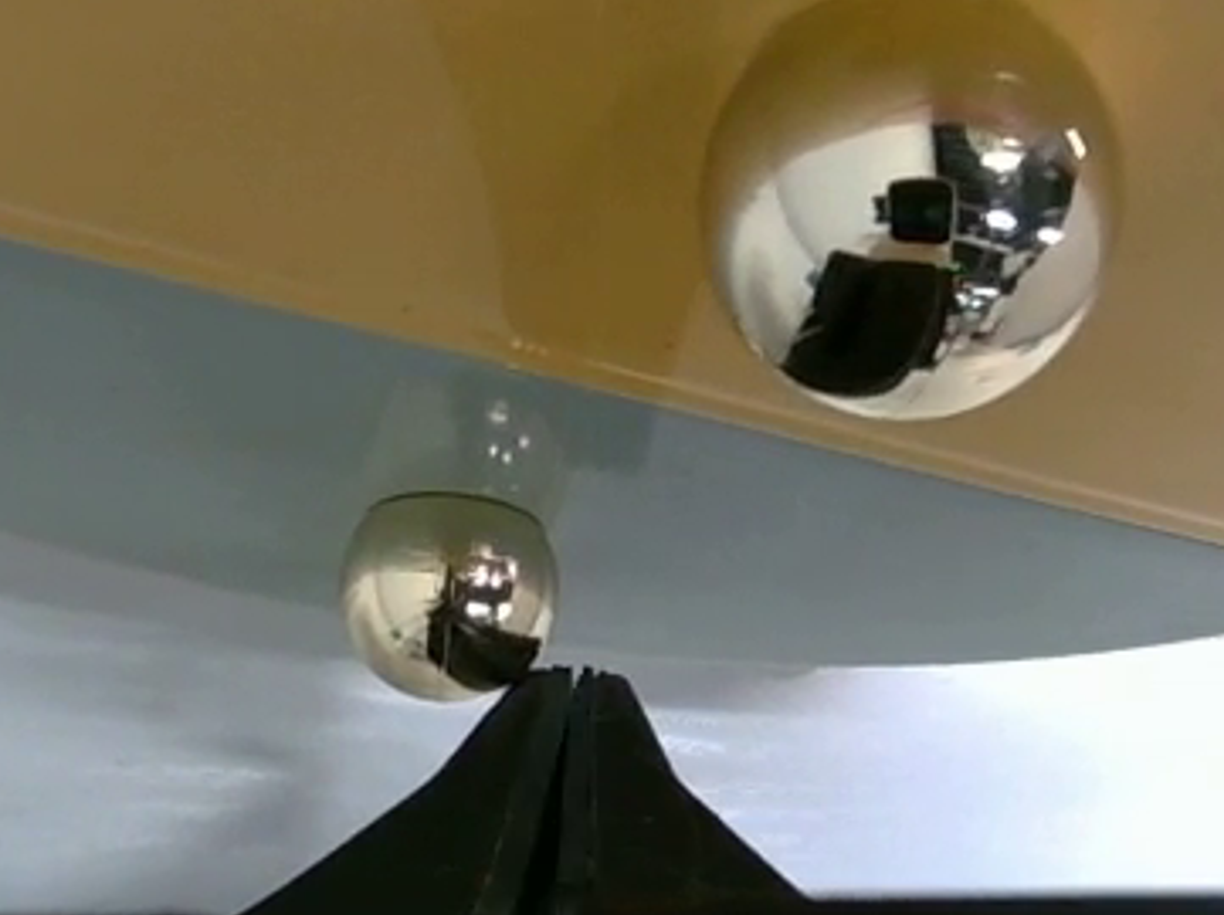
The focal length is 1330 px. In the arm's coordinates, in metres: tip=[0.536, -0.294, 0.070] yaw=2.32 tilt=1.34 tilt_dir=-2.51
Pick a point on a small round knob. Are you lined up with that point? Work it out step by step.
Small round knob: at (449, 591)
Where the gripper would land, going straight down: (421, 810)
Error right in the image: about -0.019 m, ignoring height (the point only appears right of the landing spot because of the viewpoint)
Error up in the image: about 0.005 m
Image right, in the arm's axes = (cos(yaw), sin(yaw)) = (cos(2.32), sin(2.32)) = (-0.681, 0.732)
Image up, in the arm's axes = (-sin(yaw), cos(yaw)) = (-0.732, -0.681)
Move = error right * image right + error up * image up = -0.019 * (-0.681, 0.732) + 0.005 * (-0.732, -0.681) = (0.009, -0.017) m
Target = tip + move = (0.536, -0.294) + (0.009, -0.017) = (0.545, -0.311) m
Distance to move = sqrt(0.009^2 + (-0.017)^2) = 0.019 m
Lined up (within 0.02 m)? 0.019 < 0.02, so yes
